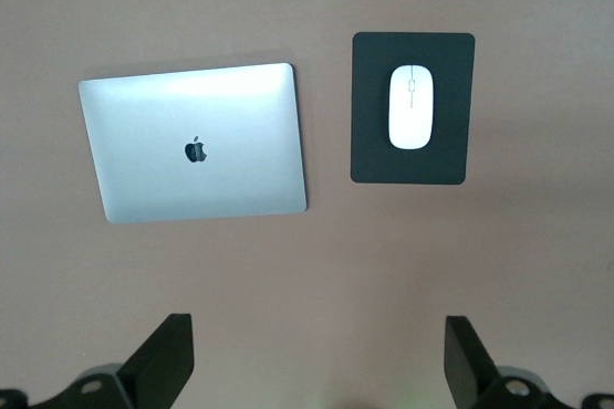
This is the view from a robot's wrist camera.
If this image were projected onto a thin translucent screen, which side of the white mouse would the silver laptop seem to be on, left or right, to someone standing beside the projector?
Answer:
Left
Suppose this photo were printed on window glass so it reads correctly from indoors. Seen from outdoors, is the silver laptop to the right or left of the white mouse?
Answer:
Right
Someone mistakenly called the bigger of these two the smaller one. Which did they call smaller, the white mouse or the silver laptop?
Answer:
The silver laptop
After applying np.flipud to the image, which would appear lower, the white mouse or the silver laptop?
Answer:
The white mouse
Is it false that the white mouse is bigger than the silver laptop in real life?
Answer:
Yes
